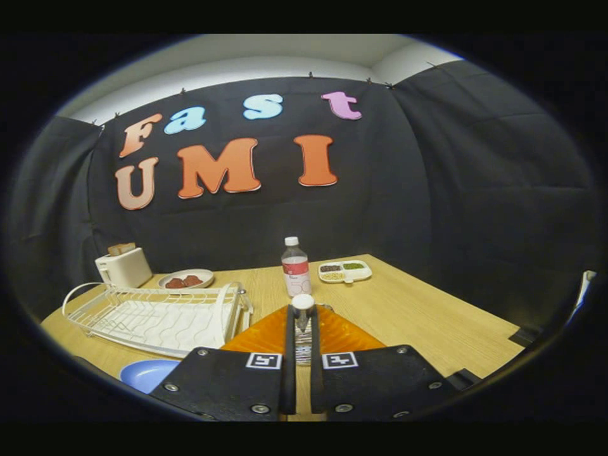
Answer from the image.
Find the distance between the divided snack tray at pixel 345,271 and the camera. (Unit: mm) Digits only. 600
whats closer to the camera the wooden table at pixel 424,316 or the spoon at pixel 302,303 spoon
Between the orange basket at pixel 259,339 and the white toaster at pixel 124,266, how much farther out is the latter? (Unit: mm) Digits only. 377
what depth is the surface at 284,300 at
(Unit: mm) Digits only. 471
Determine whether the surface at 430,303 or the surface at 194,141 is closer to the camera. surface at 430,303
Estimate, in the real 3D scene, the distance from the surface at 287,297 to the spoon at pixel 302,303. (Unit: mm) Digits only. 392
